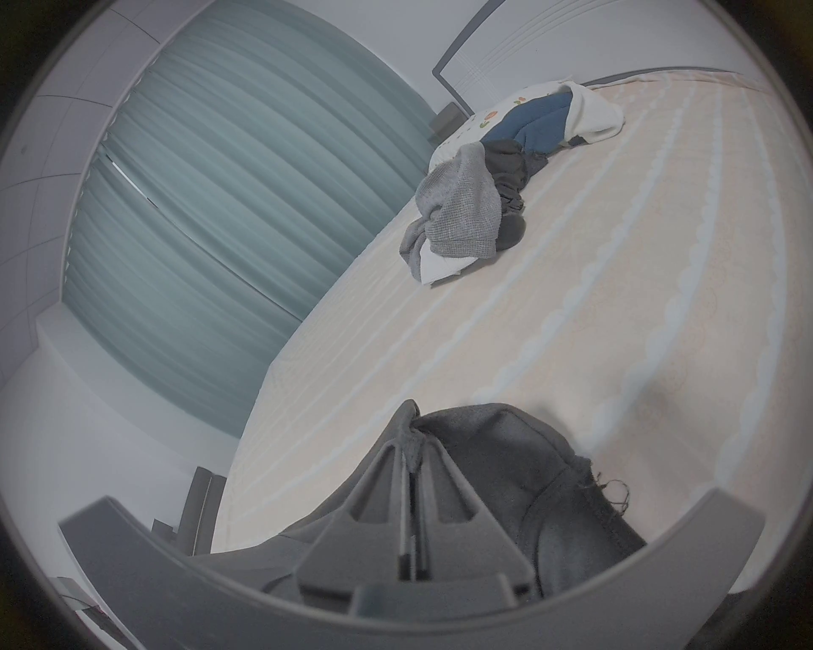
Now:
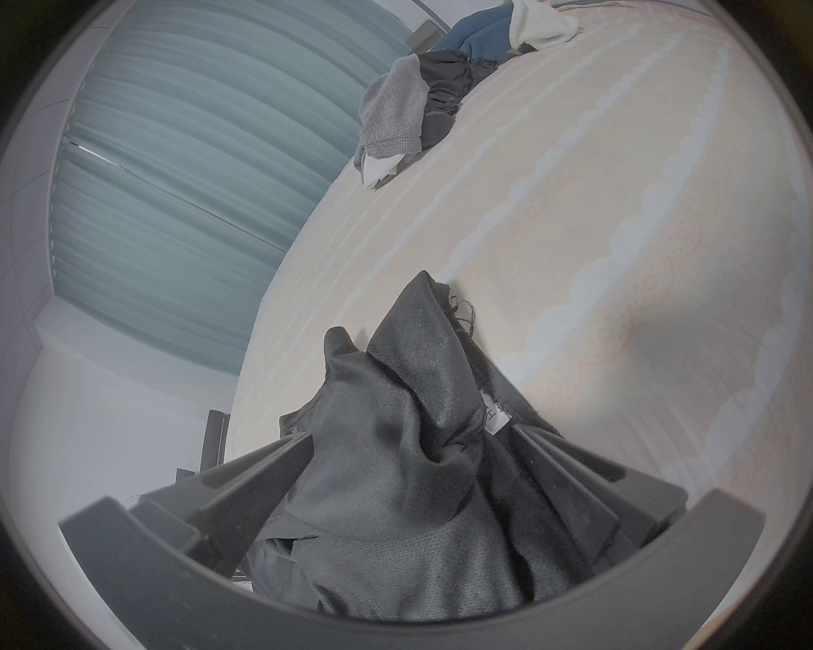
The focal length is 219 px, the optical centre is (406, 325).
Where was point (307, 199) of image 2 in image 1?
[329, 270]
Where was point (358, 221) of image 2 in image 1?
[413, 324]
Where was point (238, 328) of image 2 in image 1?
[241, 388]
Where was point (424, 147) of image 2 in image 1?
[497, 252]
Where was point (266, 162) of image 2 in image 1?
[293, 229]
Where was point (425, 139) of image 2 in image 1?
[499, 242]
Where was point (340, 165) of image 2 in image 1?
[365, 241]
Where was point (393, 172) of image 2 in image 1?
[458, 272]
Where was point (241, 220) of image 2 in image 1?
[260, 282]
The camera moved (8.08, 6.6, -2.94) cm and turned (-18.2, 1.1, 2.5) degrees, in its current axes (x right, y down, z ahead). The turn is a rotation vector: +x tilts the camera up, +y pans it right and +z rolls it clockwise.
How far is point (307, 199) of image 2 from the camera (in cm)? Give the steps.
Same point in image 1: (329, 270)
Lens distortion: too large to triangulate
Depth ~ 130.4 cm
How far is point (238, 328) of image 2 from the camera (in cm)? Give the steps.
Same point in image 1: (241, 388)
Lens distortion: too large to triangulate
Depth ~ 185.0 cm
